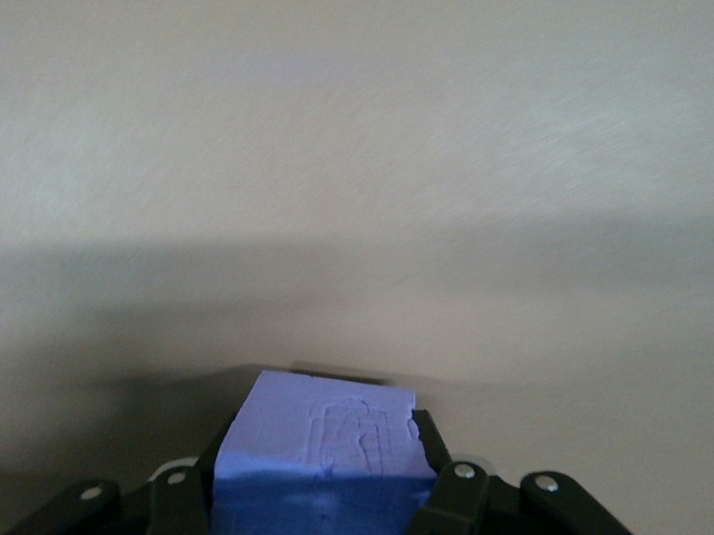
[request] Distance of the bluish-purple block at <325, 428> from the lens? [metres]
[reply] Looks like 0.131 metres.
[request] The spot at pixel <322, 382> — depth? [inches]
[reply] The camera is 6.4 inches from the spot at pixel <322, 382>.
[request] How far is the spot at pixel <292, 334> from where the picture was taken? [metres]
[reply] 0.183 metres or so.
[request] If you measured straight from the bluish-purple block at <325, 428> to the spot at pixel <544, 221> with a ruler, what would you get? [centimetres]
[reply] About 12.1 centimetres.
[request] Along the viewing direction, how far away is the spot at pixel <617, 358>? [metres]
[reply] Its depth is about 0.186 metres.
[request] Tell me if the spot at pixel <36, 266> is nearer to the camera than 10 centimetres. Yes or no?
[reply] no
